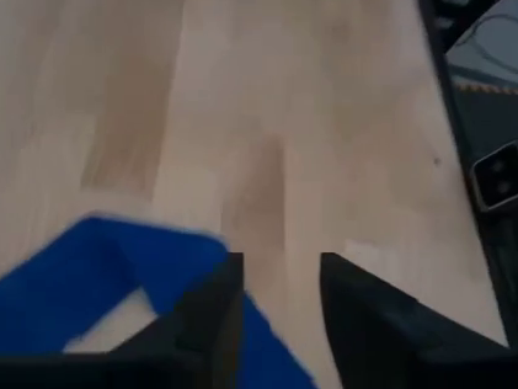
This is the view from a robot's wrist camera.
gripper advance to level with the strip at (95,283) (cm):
9
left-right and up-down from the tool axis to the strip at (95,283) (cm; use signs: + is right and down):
[-9, 6]
